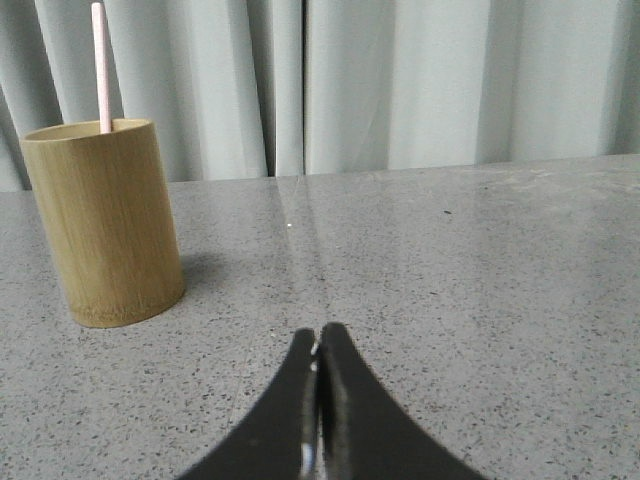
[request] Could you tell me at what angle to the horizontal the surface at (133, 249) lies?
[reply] approx. 89°
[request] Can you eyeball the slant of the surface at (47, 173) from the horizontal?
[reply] approx. 89°
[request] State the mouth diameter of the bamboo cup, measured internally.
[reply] approx. 0.077 meters
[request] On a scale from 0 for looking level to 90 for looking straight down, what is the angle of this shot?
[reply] approx. 22°
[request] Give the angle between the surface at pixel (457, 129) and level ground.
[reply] approx. 89°
